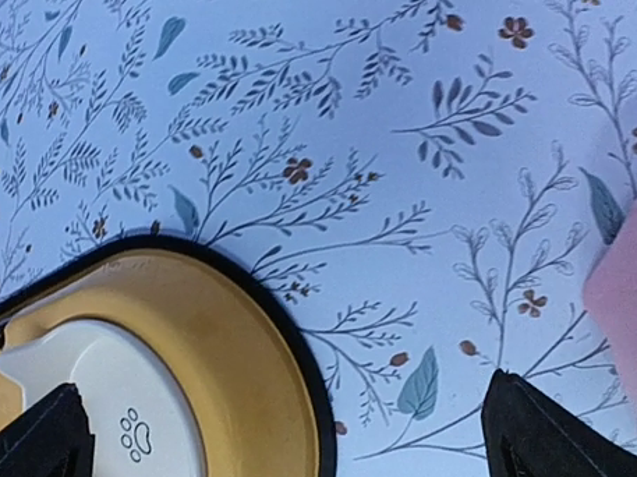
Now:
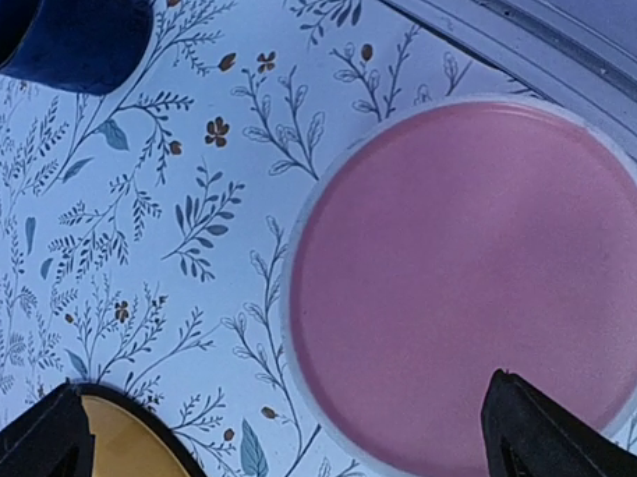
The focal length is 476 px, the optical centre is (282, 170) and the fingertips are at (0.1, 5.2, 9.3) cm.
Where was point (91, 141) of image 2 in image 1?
out of view
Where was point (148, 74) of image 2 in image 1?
out of view
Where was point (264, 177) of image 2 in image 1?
[561, 101]
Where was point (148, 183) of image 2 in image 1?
[401, 43]
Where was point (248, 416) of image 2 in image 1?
[439, 345]
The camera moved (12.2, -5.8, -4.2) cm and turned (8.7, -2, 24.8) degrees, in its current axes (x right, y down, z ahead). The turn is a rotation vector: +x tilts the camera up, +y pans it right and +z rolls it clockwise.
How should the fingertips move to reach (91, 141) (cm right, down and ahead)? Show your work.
Match in image 1: out of view, so can't triangulate
Estimated depth: about 31.4 cm
Right of the camera: about -13.4 cm
Down from the camera: about -2.0 cm
Offset = (right, down, depth) - fingertips = (-13.4, -2.0, 31.4) - (0.1, 5.2, 9.3) = (-13.5, -7.2, 22.1) cm
Would the fingertips close on that exact spot? no
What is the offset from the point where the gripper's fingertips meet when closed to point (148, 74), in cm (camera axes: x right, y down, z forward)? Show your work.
Match in image 1: out of view, so can't triangulate
Estimated depth: about 29.0 cm
Right of the camera: about -8.5 cm
Down from the camera: about -6.1 cm
Offset = (right, down, depth) - fingertips = (-8.5, -6.1, 29.0) - (0.1, 5.2, 9.3) = (-8.6, -11.3, 19.7) cm
Would the fingertips close on that exact spot? no
